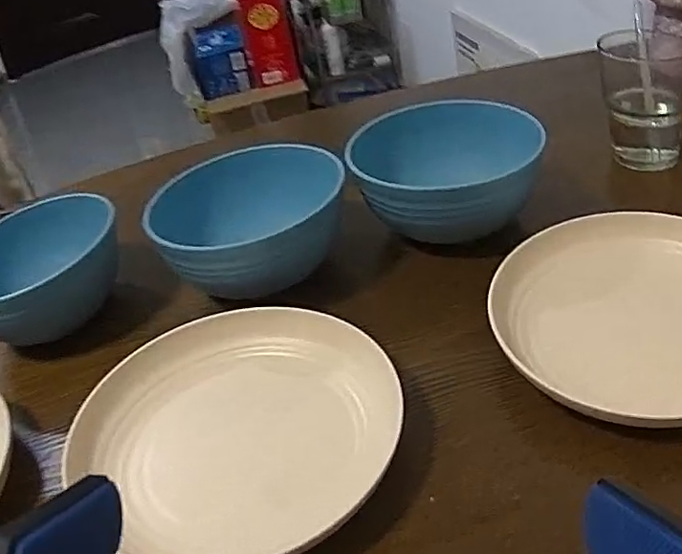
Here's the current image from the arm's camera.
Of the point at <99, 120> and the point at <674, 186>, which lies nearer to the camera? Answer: The point at <674, 186>
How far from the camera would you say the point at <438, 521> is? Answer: 33.9 cm
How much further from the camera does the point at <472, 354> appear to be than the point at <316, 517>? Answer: 8.9 cm
